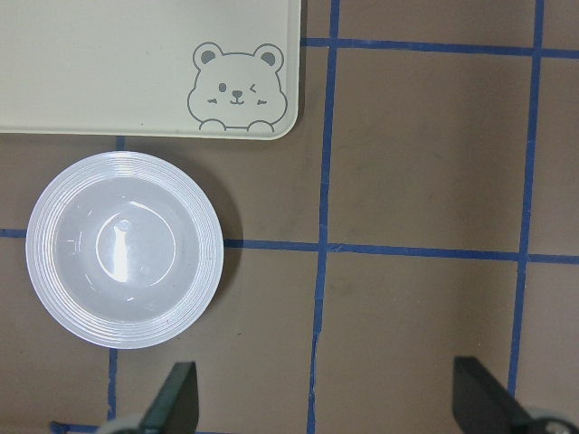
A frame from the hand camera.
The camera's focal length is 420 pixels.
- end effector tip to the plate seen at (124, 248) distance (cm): 39.8
